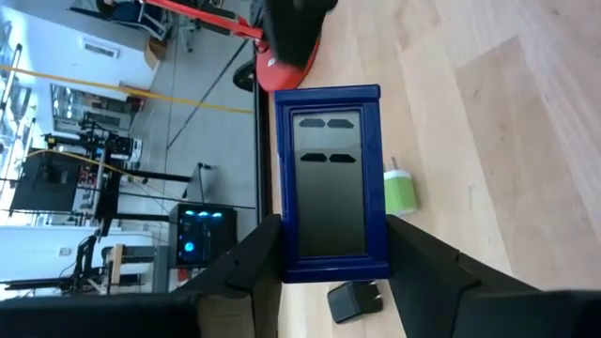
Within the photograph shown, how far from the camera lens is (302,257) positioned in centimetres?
9.6

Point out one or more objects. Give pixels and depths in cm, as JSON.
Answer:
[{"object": "small black block", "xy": [354, 300], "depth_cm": 26.7}, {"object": "green cube", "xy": [399, 192], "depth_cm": 25.2}]

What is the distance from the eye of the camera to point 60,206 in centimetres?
290.6

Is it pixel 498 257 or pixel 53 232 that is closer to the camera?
pixel 498 257

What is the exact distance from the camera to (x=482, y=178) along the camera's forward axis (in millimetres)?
225

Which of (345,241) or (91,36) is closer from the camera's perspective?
(345,241)

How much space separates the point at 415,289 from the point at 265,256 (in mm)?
39

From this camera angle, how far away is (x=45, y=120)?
153.05 inches

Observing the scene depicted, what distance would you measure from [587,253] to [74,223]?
4.063 metres

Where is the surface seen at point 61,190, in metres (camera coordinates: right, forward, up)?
(-2.370, 2.952, -0.176)

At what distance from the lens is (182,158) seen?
3943mm

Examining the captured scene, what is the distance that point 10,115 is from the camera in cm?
364.1

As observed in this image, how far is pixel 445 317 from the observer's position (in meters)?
0.064

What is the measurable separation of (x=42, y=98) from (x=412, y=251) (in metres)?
5.376

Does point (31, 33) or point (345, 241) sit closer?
point (345, 241)

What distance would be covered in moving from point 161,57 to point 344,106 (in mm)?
6326

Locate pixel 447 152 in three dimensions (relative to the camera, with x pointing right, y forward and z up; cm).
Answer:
(11.9, 25.0, 1.6)

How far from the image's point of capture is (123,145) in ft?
12.532
